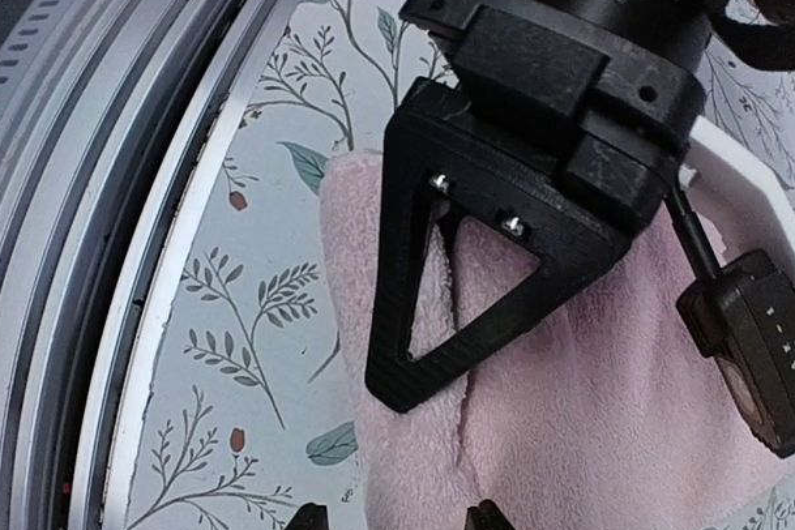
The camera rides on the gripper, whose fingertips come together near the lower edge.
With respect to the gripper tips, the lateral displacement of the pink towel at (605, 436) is 2.9 inches right.
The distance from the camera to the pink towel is 5.5 inches.
